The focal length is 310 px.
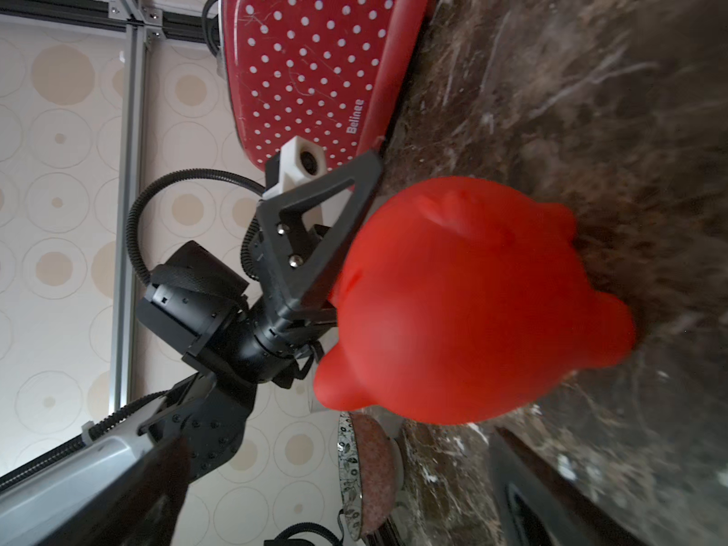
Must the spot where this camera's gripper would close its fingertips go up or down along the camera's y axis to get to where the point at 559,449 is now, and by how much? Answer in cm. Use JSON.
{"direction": "down", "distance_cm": 2.9}

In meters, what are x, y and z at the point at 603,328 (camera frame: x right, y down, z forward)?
(0.084, 0.019, 0.116)

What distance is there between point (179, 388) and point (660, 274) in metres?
0.329

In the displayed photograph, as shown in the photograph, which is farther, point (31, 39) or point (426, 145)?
point (31, 39)

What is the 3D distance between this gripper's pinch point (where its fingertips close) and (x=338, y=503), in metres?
0.669

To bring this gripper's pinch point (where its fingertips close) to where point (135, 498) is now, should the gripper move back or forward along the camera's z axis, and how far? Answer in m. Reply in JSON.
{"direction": "back", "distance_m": 0.029}

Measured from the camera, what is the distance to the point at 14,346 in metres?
0.490

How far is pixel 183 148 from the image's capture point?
573 mm

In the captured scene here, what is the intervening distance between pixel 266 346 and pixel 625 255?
0.688ft

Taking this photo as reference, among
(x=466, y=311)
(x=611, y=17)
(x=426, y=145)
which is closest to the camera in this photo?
(x=466, y=311)

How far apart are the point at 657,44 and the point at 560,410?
0.470 ft

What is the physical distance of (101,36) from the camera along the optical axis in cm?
53.8

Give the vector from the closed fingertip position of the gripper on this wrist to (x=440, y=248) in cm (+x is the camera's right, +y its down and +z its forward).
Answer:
(3.3, -5.8, 1.1)

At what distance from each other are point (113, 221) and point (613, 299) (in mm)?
708

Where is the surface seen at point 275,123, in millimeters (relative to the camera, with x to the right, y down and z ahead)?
(-105, -163, 349)

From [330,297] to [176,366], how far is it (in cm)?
53.8

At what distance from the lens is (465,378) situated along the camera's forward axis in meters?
0.104

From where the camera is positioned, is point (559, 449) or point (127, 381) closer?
point (559, 449)

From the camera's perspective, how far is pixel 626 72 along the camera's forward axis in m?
0.130

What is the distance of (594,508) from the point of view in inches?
2.71

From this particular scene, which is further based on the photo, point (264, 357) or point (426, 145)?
point (426, 145)

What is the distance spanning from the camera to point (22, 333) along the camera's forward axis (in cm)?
49.3

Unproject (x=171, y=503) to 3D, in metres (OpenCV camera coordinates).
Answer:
(-0.054, 0.060, 0.081)

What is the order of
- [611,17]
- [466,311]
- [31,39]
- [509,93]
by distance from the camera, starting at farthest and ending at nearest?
[31,39] → [509,93] → [611,17] → [466,311]

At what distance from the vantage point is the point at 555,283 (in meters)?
0.106

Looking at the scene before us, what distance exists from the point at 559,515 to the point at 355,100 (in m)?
0.352

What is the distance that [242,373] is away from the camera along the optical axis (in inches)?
9.73
